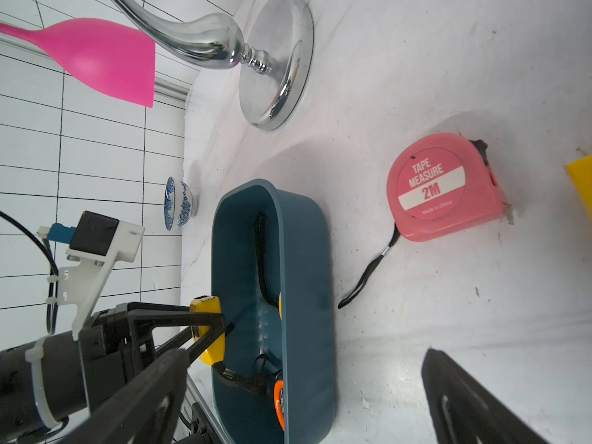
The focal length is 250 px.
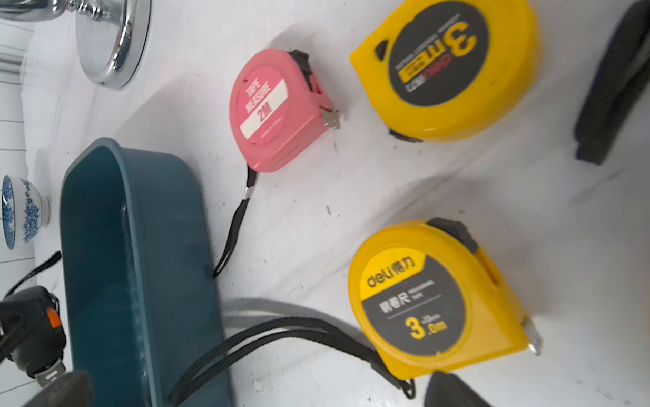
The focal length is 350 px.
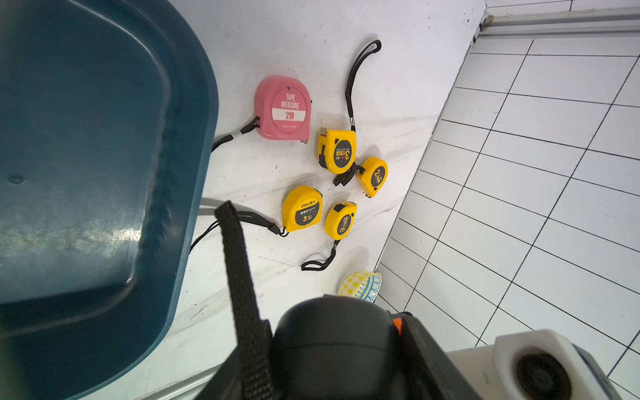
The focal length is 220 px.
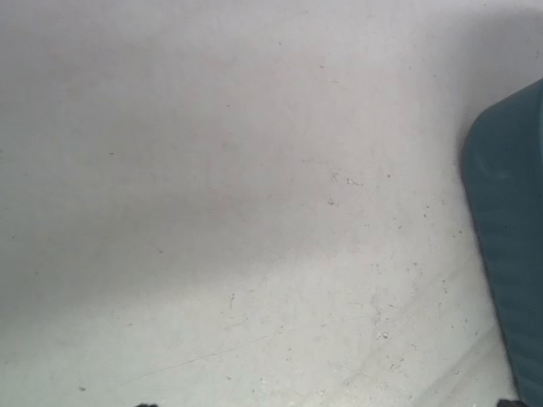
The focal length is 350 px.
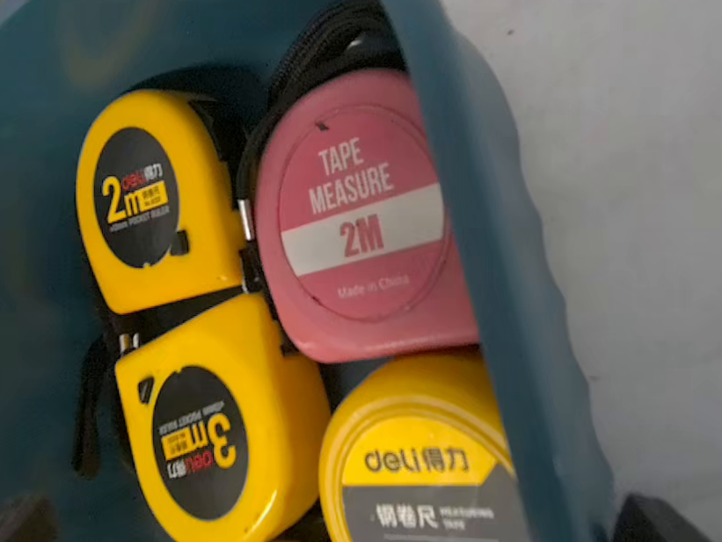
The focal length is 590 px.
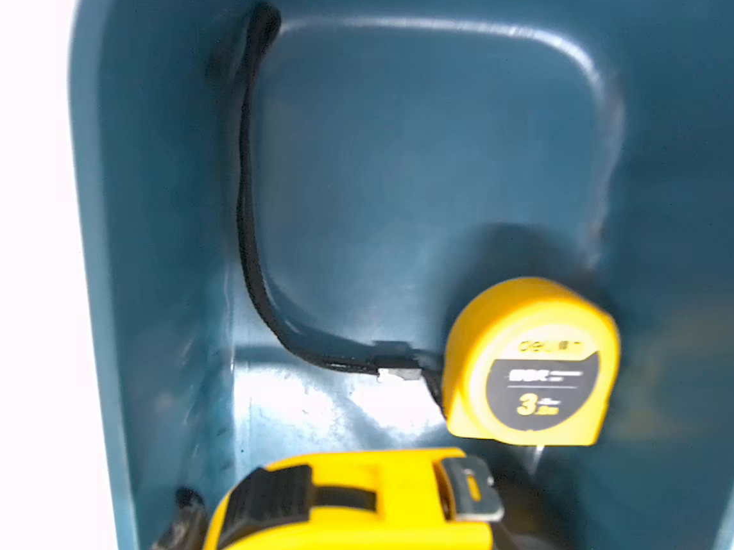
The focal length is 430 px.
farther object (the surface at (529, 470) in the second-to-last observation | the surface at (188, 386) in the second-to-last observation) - the surface at (188, 386) in the second-to-last observation
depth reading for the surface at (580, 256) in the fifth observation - 0.126 m
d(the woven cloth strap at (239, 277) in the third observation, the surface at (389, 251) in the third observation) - 0.646 m
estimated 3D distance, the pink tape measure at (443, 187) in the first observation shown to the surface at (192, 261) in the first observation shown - 0.612 m
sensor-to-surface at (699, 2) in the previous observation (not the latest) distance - 0.108 m
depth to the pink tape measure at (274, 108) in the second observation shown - 0.191 m
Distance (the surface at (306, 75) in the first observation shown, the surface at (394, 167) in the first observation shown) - 0.176 m
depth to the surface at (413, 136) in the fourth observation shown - 0.212 m
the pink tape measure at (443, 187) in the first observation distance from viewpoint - 0.143 m
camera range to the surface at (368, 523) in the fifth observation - 0.124 m
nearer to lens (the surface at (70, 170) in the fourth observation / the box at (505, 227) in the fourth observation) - the surface at (70, 170) in the fourth observation
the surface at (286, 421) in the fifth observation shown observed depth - 0.142 m
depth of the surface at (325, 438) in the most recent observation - 0.173 m
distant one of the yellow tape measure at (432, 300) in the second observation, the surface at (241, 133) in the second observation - the surface at (241, 133) in the second observation
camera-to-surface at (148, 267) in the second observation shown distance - 0.207 m
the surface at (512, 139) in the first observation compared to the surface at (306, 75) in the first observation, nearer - the surface at (512, 139) in the first observation
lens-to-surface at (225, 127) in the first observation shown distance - 0.493 m
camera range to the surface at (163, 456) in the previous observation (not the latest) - 0.157 m
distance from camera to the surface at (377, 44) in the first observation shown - 0.210 m
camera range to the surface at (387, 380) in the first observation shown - 0.188 m
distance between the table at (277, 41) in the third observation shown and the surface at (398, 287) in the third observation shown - 0.630 m
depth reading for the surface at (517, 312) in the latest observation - 0.143 m
